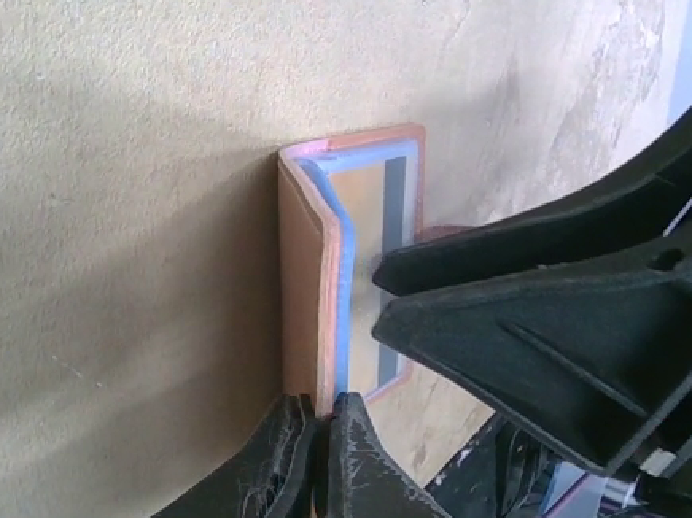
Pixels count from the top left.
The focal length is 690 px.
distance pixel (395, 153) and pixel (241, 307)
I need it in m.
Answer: About 0.082 m
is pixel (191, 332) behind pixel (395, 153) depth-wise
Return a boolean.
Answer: False
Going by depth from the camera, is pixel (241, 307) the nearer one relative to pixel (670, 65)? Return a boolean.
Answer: True
